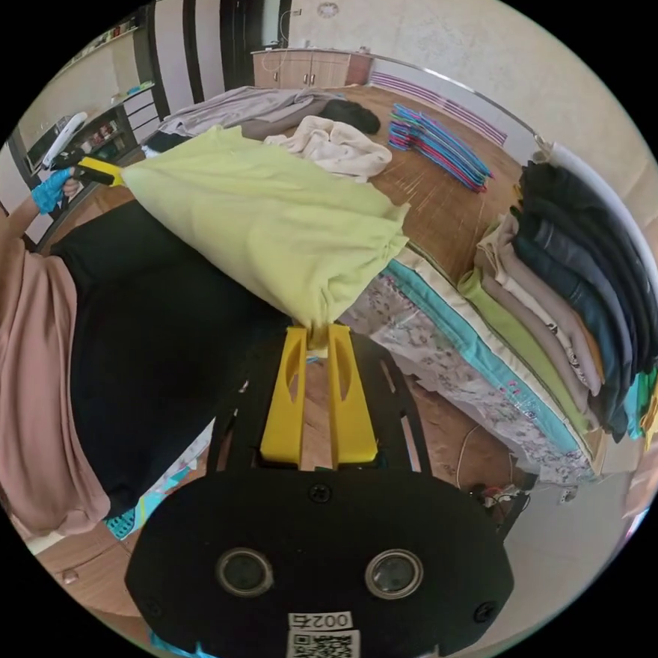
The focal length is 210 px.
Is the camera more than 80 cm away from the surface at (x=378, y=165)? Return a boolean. False
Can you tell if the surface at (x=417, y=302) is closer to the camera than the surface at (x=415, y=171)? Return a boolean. True
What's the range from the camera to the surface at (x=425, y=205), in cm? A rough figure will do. Around 40 cm
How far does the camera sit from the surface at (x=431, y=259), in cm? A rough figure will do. Around 34 cm
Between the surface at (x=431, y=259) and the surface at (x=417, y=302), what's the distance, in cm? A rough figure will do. Around 8 cm
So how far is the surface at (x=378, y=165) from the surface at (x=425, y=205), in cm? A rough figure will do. Around 14 cm
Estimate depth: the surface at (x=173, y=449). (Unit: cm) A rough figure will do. Around 17 cm
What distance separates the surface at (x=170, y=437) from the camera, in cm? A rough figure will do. Around 17 cm
